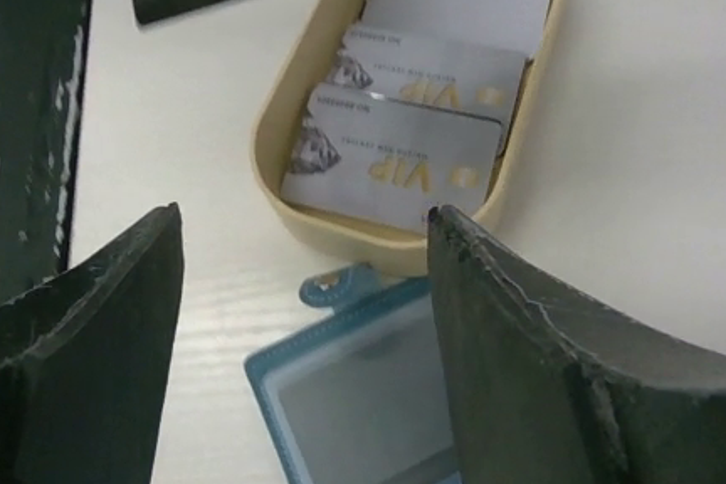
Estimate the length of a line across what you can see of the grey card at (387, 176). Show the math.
Real size ≈ 5.5 cm
Edge pixels: (378, 222), (404, 102)
Size in pixels = √((404 − 378)² + (222 − 102)²) = 123 px
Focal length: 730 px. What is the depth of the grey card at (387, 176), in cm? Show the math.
Depth = focal length × real size ÷ size in pixels = 730 × 5.5 ÷ 123 = 32.6 cm
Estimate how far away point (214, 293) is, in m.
0.308
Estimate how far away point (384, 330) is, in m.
0.279
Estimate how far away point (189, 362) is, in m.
0.295
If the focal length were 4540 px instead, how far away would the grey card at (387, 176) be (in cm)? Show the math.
Depth = focal length × real size ÷ size in pixels = 4540 × 5.5 ÷ 123 = 203.0 cm
